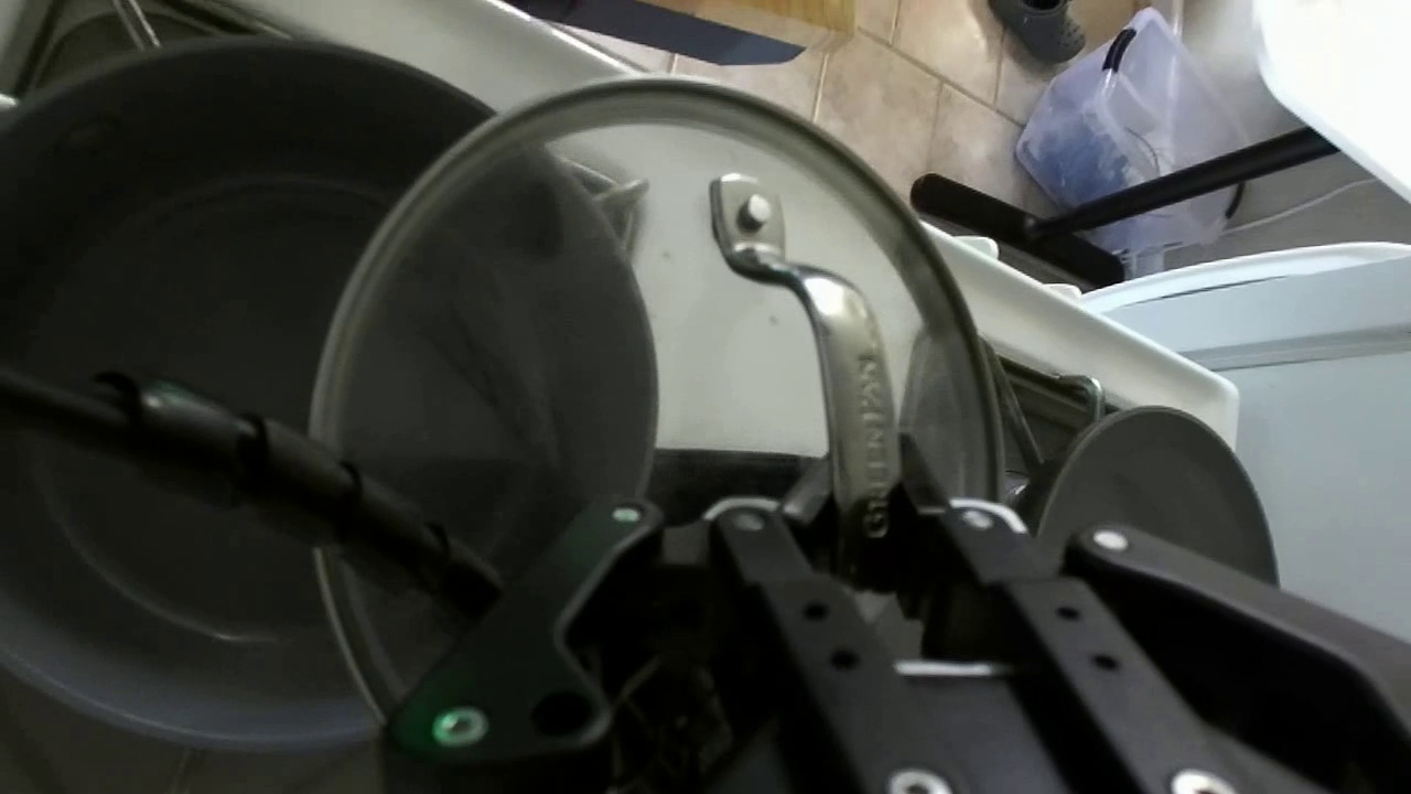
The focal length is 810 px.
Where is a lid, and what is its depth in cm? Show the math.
Position in the image: (595, 340)
Opposite edges: (328, 338), (967, 313)
Span in the image = √((967 - 328)² + (338 - 313)²) = 639 px
Physical span ≈ 15.1 cm
Distance from the camera = focal length · physical span / span in the image = 810 · 15.1 / 639 = 19.1 cm
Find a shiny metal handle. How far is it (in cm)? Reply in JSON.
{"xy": [746, 213], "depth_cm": 18.6}
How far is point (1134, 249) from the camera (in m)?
1.870
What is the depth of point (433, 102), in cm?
21.0
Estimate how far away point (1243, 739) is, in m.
0.101
